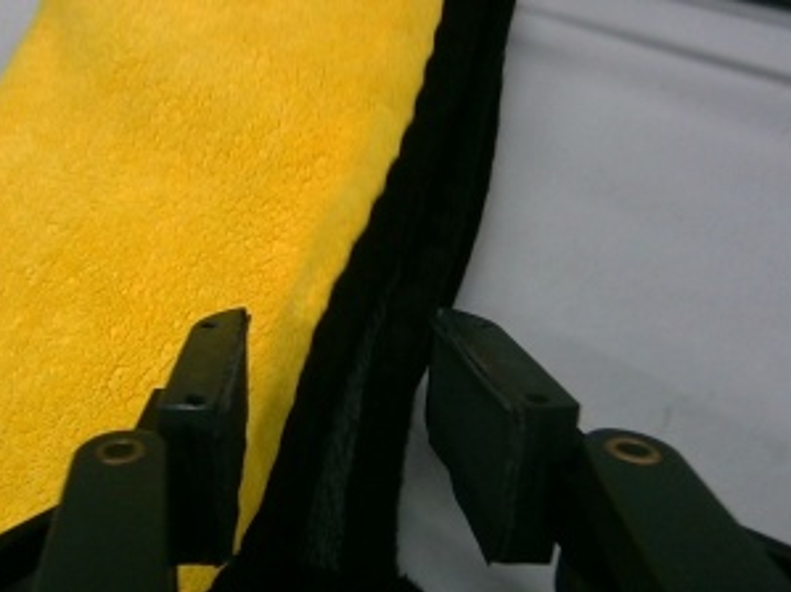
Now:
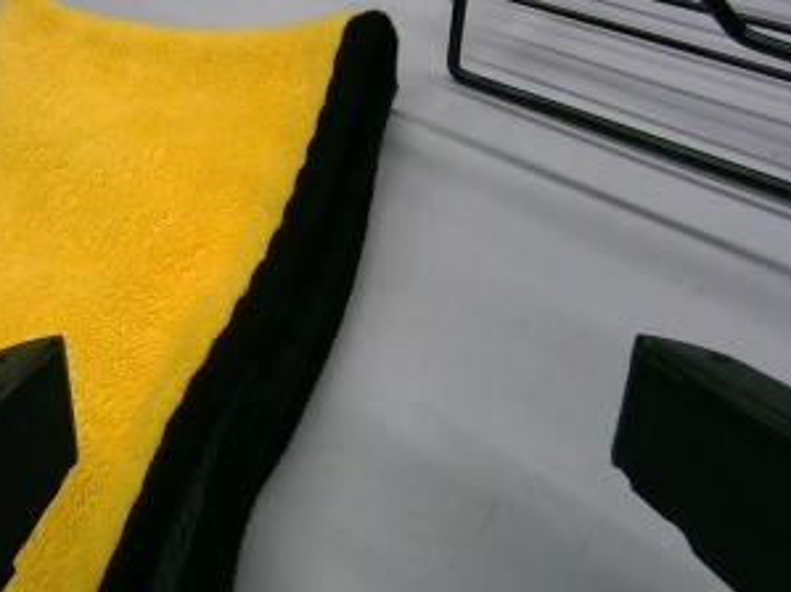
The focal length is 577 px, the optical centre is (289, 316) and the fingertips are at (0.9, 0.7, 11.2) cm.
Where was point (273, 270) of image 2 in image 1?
[411, 167]
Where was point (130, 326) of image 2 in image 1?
[256, 240]
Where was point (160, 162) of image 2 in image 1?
[264, 70]
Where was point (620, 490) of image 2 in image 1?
out of view
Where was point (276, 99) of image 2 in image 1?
out of view
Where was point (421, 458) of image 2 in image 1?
[582, 365]
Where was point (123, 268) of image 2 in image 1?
[240, 181]
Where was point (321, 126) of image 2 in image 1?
[448, 11]
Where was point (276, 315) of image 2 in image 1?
[417, 215]
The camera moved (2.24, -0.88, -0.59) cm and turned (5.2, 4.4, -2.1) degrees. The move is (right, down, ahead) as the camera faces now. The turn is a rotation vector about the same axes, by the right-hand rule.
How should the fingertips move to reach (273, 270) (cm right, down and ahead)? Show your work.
In image 1: (411, 167)
Lens distortion: small
Corrected for the turn = (411, 167) rotated by (-5.2, -4.4, 2.1) degrees = (368, 227)
Shift in x = 368 - 273 = 95 px
Pixels from centre = 368 - 289 = 79 px
Depth = (focal length * move right - pixels from centre * move ahead) / shift = (577 * 2.24 - 79 * (-0.59)) / 95 = (1292.48 - (-46.61)) / 95 = 1339.09 / 95 = 14.1 cm
Right of the camera = (x - centre x) * depth / focal length = (273 - 289) * 14.1 / 577 = -0.4 cm
Down from the camera = (y - centre y) * depth / focal length = (270 - 316) * 14.1 / 577 = -1.1 cm
From the fingertips = (right, down, depth) - fingertips = (-0.4, -1.1, 14.1) - (0.9, 0.7, 11.2) = (-1.3, -1.8, 2.9) cm
Between the fingers? no
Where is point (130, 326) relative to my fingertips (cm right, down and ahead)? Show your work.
In image 1: (256, 240)
Lens distortion: small
Corrected for the turn = (256, 240) rotated by (-5.2, -4.4, 2.1) degrees = (214, 290)
Shift in x = 214 - 130 = 84 px
Pixels from centre = 214 - 289 = -75 px
Depth = (focal length * move right - pixels from centre * move ahead) / shift = (577 * 2.24 - (-75) * (-0.59)) / 84 = (1292.48 - 44.25) / 84 = 1248.23 / 84 = 14.9 cm
Right of the camera = (x - centre x) * depth / focal length = (130 - 289) * 14.9 / 577 = -4.1 cm
Down from the camera = (y - centre y) * depth / focal length = (326 - 316) * 14.9 / 577 = 0.3 cm
From the fingertips = (right, down, depth) - fingertips = (-4.1, 0.3, 14.9) - (0.9, 0.7, 11.2) = (-5.0, -0.4, 3.7) cm
Between the fingers? no
